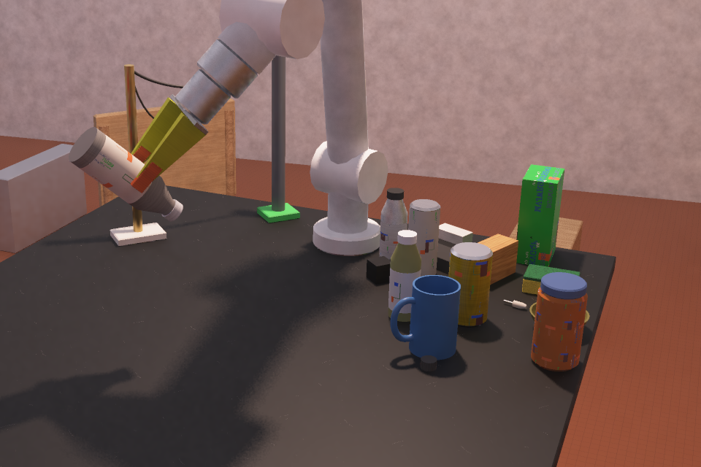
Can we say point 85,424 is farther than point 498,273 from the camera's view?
No

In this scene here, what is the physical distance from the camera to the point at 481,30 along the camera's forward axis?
182.67 inches

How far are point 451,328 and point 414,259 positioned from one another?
0.142 metres

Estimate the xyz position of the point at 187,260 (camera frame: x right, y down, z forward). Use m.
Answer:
(-0.293, 0.049, 1.762)

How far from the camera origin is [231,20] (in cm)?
132.6

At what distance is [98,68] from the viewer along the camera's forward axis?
5.133 metres

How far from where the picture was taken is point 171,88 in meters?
5.085

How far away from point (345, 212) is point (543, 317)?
20.03 inches

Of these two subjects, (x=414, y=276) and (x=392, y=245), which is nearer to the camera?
(x=414, y=276)

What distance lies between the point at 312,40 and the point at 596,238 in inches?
122.91

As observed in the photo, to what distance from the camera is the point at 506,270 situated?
1732 millimetres

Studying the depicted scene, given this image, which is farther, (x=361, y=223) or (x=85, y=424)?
(x=361, y=223)

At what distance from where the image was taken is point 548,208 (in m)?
1.740

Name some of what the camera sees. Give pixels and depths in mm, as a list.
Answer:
- can [472, 281]: 1518 mm

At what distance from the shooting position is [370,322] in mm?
1560

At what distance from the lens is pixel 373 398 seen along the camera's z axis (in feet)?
4.423

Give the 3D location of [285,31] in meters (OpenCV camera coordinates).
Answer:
(-0.086, -0.267, 1.293)

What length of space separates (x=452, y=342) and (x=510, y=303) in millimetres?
212
